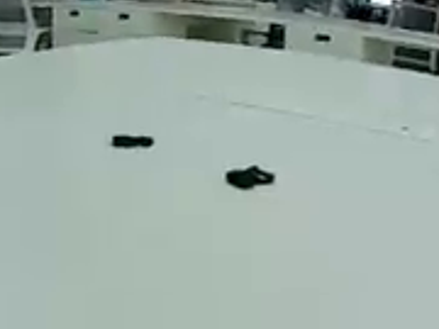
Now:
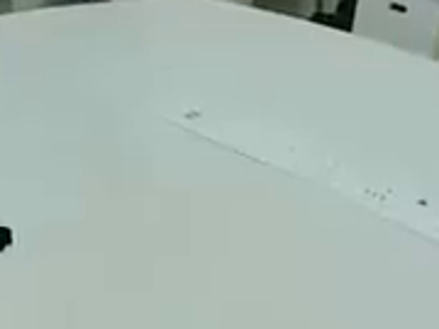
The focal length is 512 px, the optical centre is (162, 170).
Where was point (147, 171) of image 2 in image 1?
[207, 116]
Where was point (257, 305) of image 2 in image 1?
[310, 156]
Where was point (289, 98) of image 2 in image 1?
[271, 83]
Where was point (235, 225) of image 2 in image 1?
[277, 132]
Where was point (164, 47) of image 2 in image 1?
[164, 64]
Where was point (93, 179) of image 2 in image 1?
[177, 120]
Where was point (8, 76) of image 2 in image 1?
[64, 83]
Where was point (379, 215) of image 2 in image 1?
[358, 126]
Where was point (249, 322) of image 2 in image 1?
[311, 160]
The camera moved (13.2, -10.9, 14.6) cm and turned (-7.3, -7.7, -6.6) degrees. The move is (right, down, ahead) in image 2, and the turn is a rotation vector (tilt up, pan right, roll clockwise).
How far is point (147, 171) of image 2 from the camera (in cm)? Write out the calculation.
Same point in image 1: (207, 116)
Lens distortion: small
Without the rotation = (207, 116) rotated by (7.3, 7.7, 6.6) degrees = (289, 57)
Disparity in x = 289 − 147 = 142 px
Pixels from centre = 289 − 162 = 127 px
Depth = (focal length × move right − pixels from centre × move ahead) ÷ disparity = (512 × 13.2 − 127 × 14.6) ÷ 142 = (6758.4 − 1854.2) ÷ 142 = 4904.2 ÷ 142 = 34.5 cm
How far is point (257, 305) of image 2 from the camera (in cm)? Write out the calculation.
Same point in image 1: (310, 156)
Lens distortion: too large to triangulate
Depth ≈ 23.6 cm
